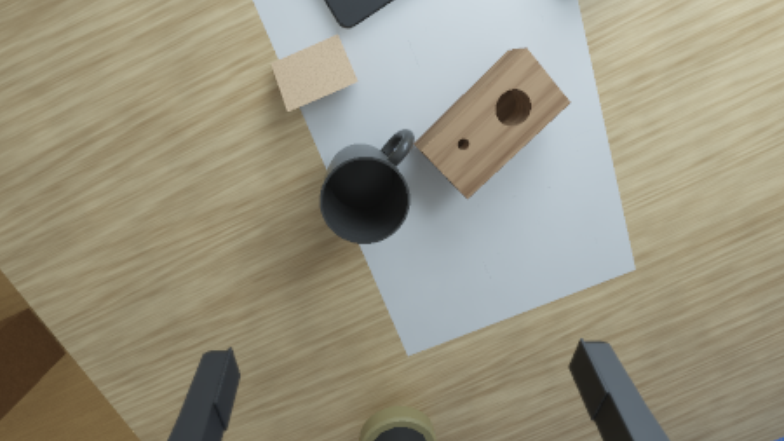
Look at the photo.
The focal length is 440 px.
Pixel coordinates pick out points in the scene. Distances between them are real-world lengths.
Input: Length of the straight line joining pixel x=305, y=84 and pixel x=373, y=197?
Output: 12.1 cm
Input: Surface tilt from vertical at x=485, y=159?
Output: 90°
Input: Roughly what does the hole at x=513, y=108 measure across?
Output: 3.1 cm
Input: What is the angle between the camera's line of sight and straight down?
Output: 20°
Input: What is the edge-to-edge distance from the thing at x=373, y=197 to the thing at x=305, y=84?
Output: 4.8 cm
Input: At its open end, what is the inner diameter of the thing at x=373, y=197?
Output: 6.6 cm
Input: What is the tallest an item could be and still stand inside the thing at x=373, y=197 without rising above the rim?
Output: 8.0 cm
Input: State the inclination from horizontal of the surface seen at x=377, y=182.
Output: 0°
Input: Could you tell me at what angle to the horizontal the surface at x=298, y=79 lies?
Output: 39°
